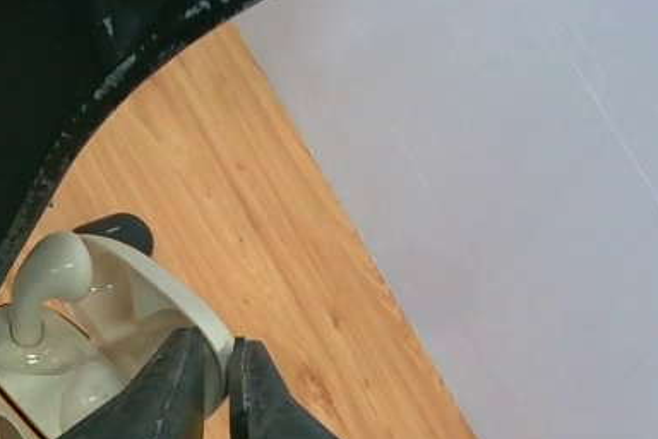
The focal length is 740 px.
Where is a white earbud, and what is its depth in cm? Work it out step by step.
Pixel: (53, 276)
Edges: (11, 321), (84, 247)
Span in the image = √((84 - 11)² + (321 - 247)²) = 104 px
True span ≈ 2.1 cm
Distance = focal length · true span / span in the image = 740 · 2.1 / 104 = 14.9 cm
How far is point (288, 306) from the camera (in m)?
0.58
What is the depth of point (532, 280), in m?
0.59
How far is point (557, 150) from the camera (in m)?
0.55
